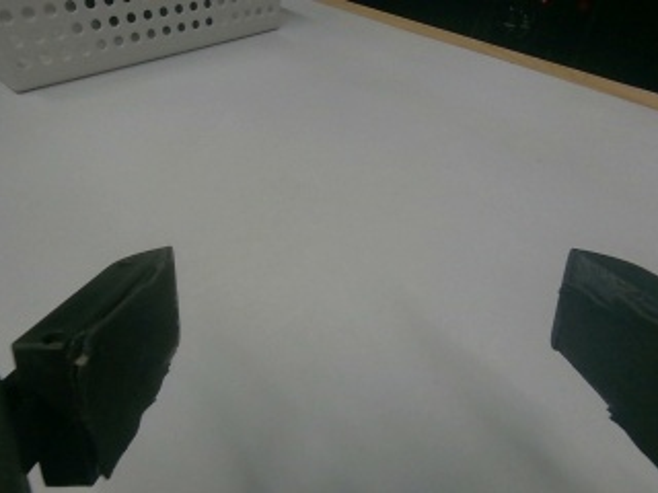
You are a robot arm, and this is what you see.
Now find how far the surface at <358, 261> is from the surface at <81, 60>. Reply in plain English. Roughly 299 mm.
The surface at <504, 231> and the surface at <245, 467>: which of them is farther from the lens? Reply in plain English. The surface at <504, 231>, I'd say.
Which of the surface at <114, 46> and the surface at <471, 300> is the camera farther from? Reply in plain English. I'd go with the surface at <114, 46>.
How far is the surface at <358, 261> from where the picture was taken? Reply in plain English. It's about 221 mm away.
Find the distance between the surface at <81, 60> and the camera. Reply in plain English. The depth is 355 mm.
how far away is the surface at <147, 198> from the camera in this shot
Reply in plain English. It's 251 mm away.
